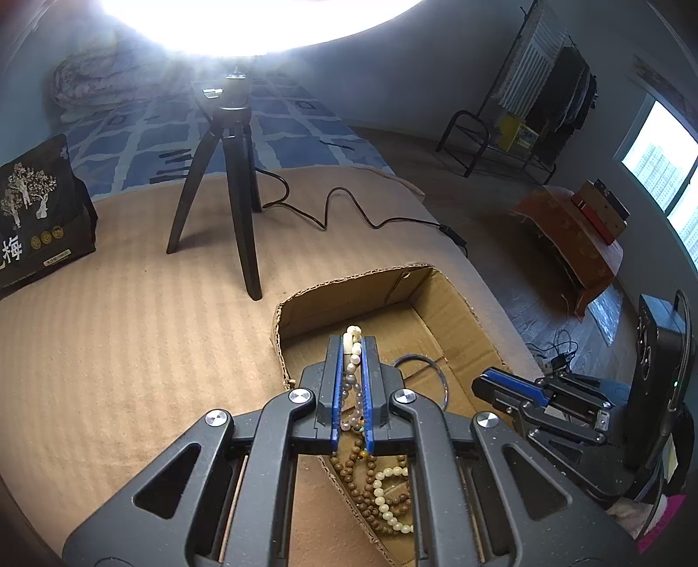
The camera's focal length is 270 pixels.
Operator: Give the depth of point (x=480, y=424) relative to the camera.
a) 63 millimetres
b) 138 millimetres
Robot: a
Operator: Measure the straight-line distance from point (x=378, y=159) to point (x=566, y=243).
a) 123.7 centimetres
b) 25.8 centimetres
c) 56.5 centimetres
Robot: a
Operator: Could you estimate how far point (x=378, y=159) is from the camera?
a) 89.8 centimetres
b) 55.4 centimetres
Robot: b
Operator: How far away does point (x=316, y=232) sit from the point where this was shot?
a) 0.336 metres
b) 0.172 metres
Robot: a
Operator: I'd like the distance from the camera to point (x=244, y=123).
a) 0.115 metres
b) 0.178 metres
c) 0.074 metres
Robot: b
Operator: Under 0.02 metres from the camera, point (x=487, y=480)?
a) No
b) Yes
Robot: a
